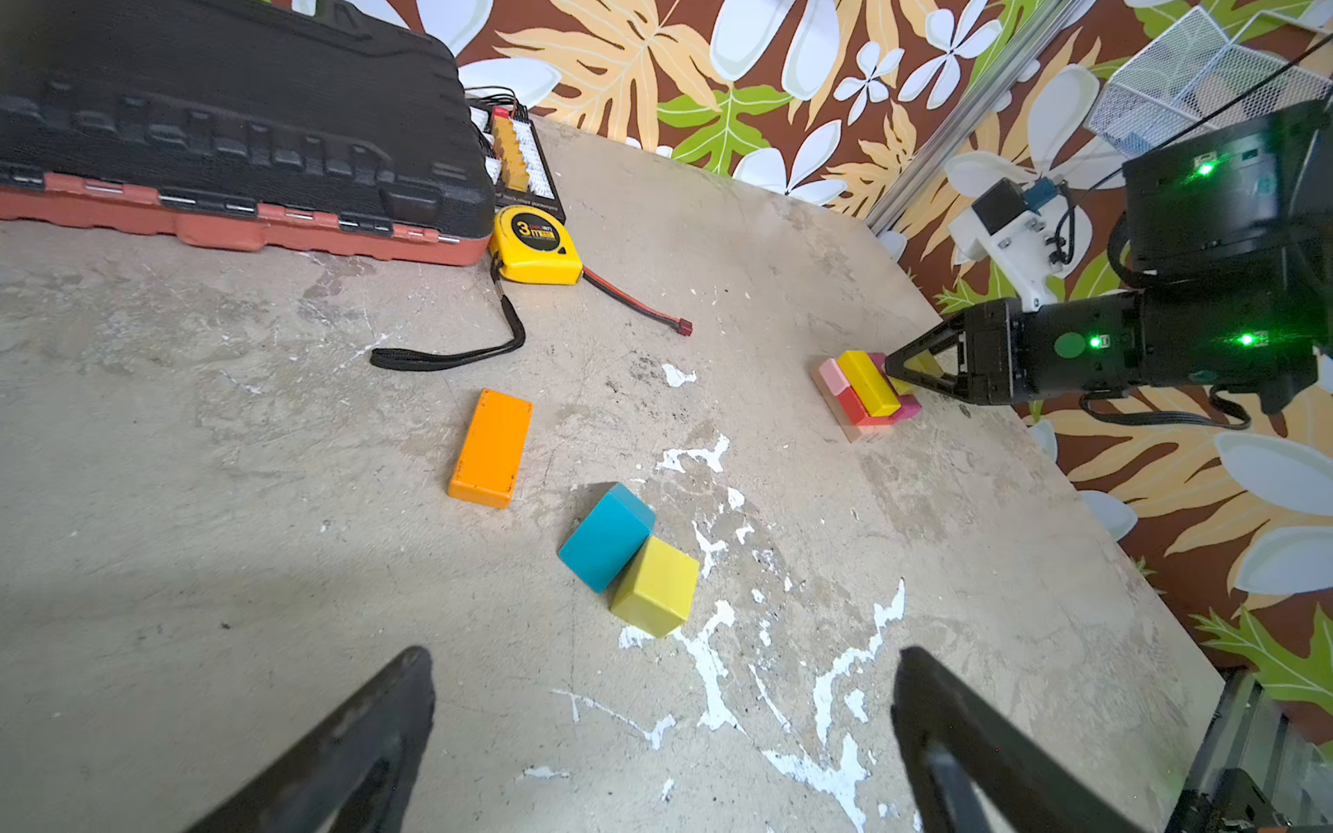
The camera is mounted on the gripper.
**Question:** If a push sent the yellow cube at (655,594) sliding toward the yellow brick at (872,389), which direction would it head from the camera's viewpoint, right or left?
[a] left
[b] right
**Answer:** [b] right

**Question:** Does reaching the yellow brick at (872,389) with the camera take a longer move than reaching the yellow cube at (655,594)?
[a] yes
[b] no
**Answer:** [a] yes

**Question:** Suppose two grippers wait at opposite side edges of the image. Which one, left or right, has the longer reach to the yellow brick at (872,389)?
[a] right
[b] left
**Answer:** [b] left

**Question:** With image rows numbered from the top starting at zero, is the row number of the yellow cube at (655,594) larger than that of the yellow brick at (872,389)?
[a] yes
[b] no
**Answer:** [a] yes

